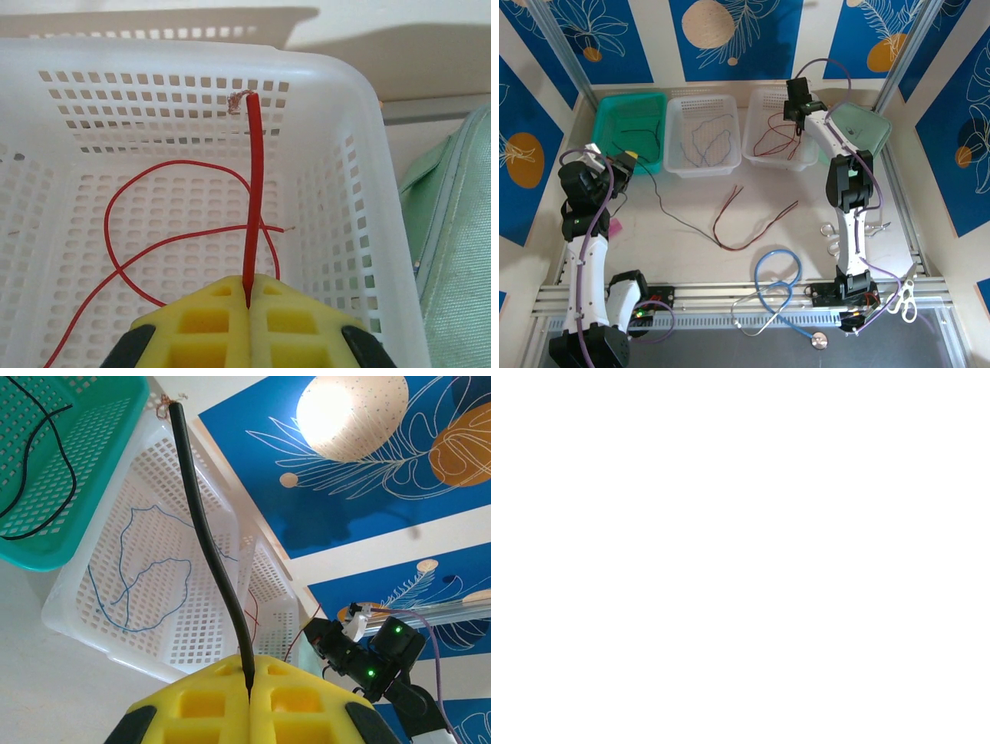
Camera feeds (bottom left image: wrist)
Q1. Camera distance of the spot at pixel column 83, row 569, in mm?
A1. 266 mm.

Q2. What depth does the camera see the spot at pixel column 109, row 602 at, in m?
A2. 0.395 m.

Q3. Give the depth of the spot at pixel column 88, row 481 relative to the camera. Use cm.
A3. 30.3 cm.

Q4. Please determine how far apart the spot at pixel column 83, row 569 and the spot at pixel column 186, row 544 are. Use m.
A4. 0.318 m.

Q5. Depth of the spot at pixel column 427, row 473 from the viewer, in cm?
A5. 56.3 cm.

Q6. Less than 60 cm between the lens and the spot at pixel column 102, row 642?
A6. Yes.

